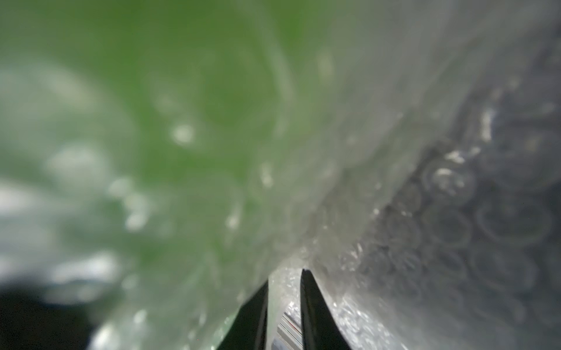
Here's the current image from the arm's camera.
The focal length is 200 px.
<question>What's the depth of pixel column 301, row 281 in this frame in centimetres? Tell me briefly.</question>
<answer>I'd estimate 8.4 centimeters.</answer>
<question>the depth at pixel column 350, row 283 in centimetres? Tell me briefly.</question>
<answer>Around 9.4 centimeters.</answer>
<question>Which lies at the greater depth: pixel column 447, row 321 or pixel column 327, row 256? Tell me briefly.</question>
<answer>Pixel column 327, row 256 is more distant.</answer>
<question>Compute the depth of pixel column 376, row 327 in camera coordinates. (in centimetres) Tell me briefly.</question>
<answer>That's 9.7 centimeters.</answer>
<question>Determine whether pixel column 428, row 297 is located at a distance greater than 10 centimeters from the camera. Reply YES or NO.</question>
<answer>NO</answer>
